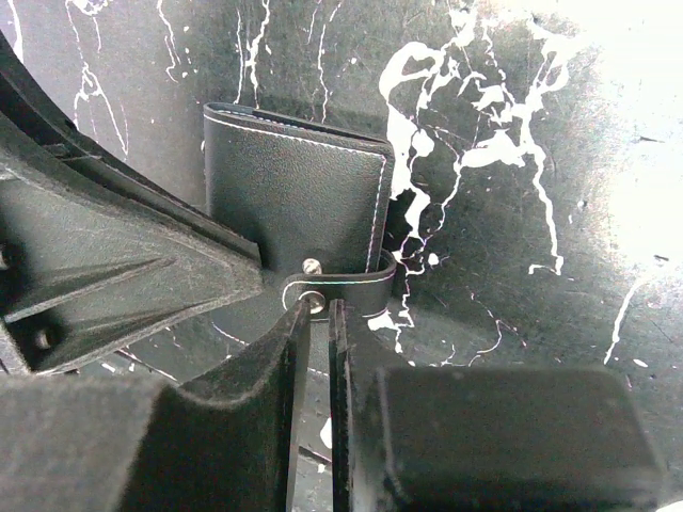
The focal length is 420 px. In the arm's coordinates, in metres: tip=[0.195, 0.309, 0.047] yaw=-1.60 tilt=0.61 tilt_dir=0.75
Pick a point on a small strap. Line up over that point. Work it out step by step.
Small strap: pixel (366, 292)
Going straight down, the gripper lands at: (330, 295)
Offset right in the image ≈ 0.012 m
Offset up in the image ≈ 0.000 m
Image right, in the arm's axes = (cos(yaw), sin(yaw)) = (cos(-1.60), sin(-1.60)) = (-0.029, -1.000)
Image up, in the arm's axes = (-sin(yaw), cos(yaw)) = (1.000, -0.029)
Move = offset right × image right + offset up × image up = 0.012 × (-0.029, -1.000) + 0.000 × (1.000, -0.029) = (0.000, -0.012) m
Target = tip + move = (0.195, 0.309) + (0.000, -0.012) = (0.195, 0.297) m
Distance to move = √(0.000² + (-0.012)²) = 0.012 m
Lined up already (within 0.02 m)? 0.012 < 0.02, so yes
